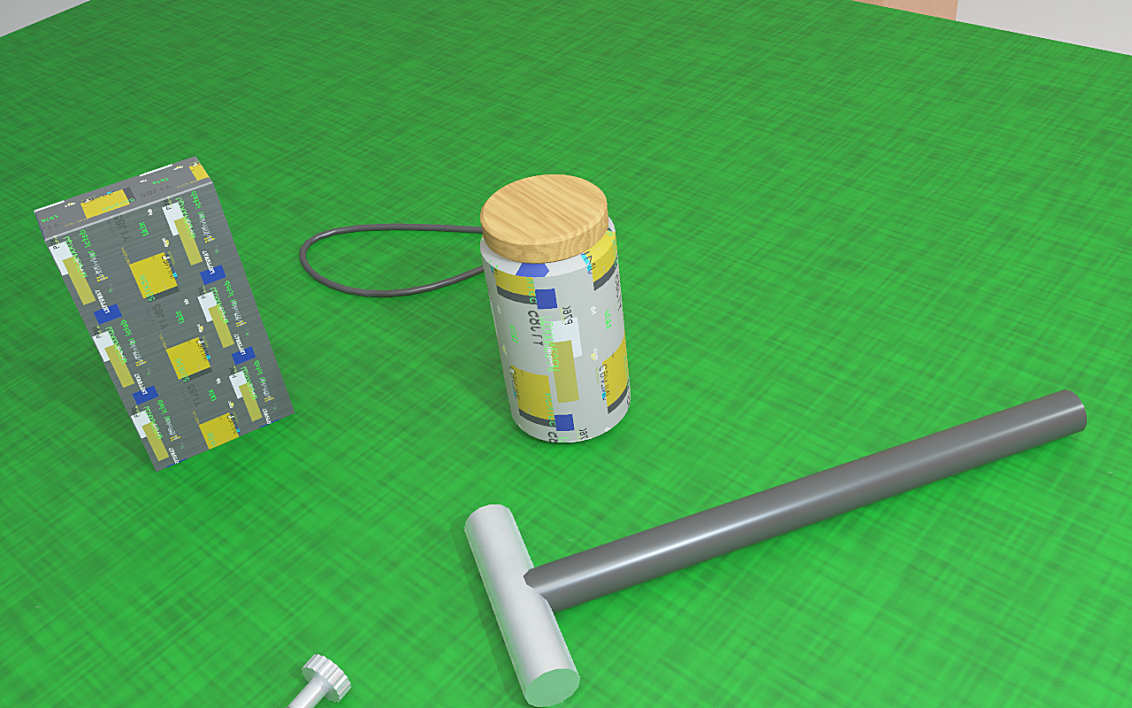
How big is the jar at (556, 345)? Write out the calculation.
Actual size ≈ 15.3 cm
Opposite edges: (541, 175), (566, 442)
Apparent size = √((566 − 541)² + (442 − 175)²) = 268 px
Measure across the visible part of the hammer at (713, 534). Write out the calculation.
Actual size ≈ 33.4 cm
Opposite edges: (494, 614), (1081, 402)
Apparent size = √((1081 − 494)² + (614 − 402)²) = 624 px
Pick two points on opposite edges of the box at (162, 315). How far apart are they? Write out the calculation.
Actual size ≈ 8.8 cm
Opposite edges: (94, 341), (249, 283)
Apparent size = √((249 − 94)² + (341 − 283)²) = 165 px
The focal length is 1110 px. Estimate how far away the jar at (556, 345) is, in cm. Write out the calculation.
Depth = focal length × actual size ÷ apparent size = 1110 × 15.3 ÷ 268 = 63.4 cm
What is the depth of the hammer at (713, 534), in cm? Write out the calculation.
Depth = focal length × actual size ÷ apparent size = 1110 × 33.4 ÷ 624 = 59.4 cm
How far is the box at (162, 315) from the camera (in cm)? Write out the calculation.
Depth = focal length × actual size ÷ apparent size = 1110 × 8.8 ÷ 165 = 59.2 cm
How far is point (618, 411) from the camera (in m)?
0.65
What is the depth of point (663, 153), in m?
0.90
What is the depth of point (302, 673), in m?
0.53
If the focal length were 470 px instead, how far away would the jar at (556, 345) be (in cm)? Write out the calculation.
Depth = focal length × actual size ÷ apparent size = 470 × 15.3 ÷ 268 = 26.8 cm
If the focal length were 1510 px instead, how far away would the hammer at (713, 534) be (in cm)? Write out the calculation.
Depth = focal length × actual size ÷ apparent size = 1510 × 33.4 ÷ 624 = 80.8 cm
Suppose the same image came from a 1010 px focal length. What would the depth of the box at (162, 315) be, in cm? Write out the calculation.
Depth = focal length × actual size ÷ apparent size = 1010 × 8.8 ÷ 165 = 53.9 cm
